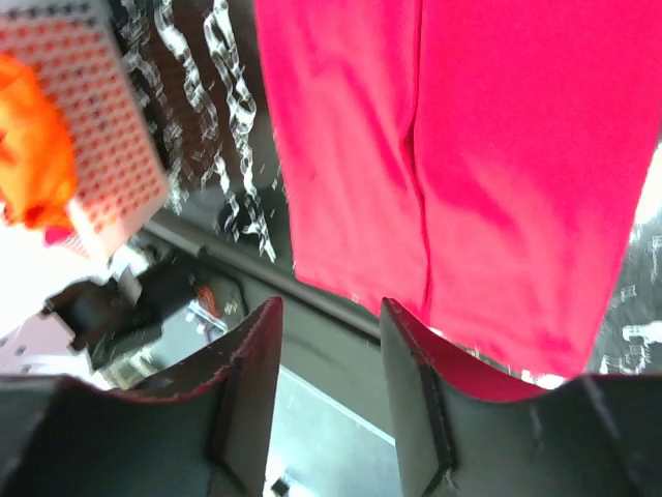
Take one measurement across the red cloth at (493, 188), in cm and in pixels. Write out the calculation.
Physical span ≈ 21.2 cm
Endpoints: (288, 188), (640, 188)
Span in the image = 640 - 288 = 352 px
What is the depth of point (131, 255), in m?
0.580
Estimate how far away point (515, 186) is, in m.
0.200
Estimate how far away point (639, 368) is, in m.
0.210
